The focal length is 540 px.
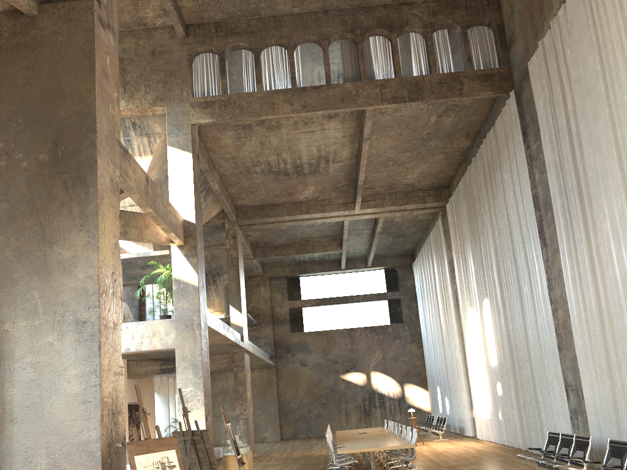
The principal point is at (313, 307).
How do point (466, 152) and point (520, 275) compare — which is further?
point (466, 152)

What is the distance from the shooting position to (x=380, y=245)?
27.4 meters

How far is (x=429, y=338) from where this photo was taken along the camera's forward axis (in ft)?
85.5

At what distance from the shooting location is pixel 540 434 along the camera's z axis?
42.2 ft

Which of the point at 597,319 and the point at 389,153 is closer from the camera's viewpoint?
the point at 597,319

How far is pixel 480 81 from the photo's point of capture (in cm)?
1320

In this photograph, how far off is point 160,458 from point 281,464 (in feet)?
38.2

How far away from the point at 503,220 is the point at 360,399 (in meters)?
16.2

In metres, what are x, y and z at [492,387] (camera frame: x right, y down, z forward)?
(5.46, 2.44, 16.41)

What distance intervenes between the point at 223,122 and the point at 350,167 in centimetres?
574

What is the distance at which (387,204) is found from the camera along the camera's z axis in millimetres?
20377

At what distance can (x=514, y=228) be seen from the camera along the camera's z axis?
1348cm

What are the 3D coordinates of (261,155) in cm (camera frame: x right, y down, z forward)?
(-160, -468, 1648)

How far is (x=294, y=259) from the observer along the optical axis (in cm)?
2851

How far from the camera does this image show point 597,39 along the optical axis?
29.4 feet

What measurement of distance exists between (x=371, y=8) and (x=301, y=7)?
1.77 meters

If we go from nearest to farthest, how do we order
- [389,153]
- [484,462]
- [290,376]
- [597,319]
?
[597,319] < [484,462] < [389,153] < [290,376]

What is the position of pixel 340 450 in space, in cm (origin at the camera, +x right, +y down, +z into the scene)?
(55, 296, 1117)

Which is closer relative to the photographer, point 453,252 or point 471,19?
point 471,19

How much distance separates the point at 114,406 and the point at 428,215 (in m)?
19.7

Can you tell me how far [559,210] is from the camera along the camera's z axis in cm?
1088

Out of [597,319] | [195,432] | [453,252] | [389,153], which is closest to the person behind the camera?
[195,432]

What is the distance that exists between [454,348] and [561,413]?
929cm
